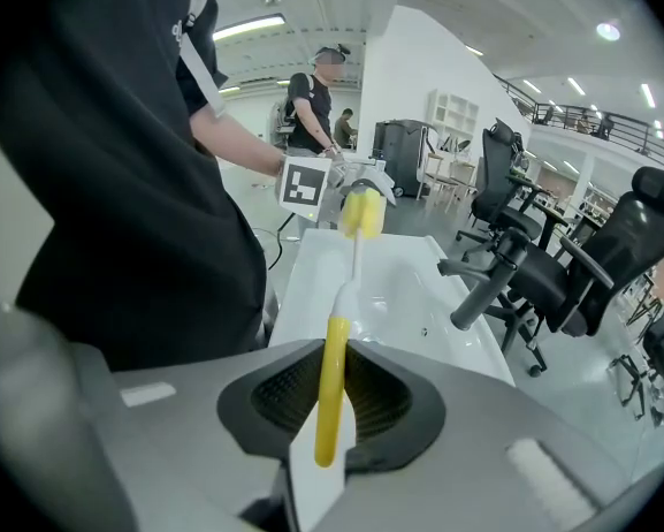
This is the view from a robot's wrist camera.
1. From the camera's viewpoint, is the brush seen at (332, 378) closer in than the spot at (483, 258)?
Yes.
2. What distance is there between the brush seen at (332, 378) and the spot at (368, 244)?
0.410 m.
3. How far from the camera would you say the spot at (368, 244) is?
0.471 m.
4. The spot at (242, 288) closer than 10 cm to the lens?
No.
